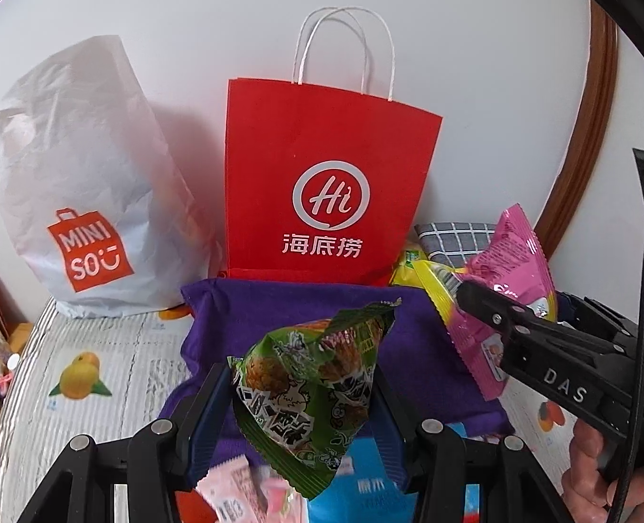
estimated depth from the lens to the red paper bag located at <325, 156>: 279 millimetres.
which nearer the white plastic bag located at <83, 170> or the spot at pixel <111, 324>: The white plastic bag located at <83, 170>.
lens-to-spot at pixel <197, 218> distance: 326 millimetres.
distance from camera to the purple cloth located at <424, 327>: 377 millimetres.
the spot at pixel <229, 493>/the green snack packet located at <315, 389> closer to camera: The green snack packet located at <315, 389>.
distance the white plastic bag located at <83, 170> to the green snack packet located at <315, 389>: 250 millimetres.
